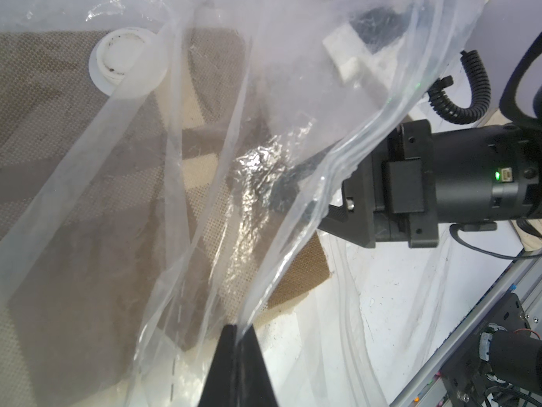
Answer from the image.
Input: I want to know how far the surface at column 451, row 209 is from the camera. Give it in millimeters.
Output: 177
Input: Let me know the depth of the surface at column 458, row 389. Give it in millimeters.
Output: 395
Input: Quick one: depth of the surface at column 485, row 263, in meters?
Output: 0.466
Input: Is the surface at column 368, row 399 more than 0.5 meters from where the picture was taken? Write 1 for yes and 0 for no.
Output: 0
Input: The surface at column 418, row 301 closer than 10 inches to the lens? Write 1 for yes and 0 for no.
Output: 0
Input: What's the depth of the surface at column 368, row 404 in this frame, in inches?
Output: 13.2
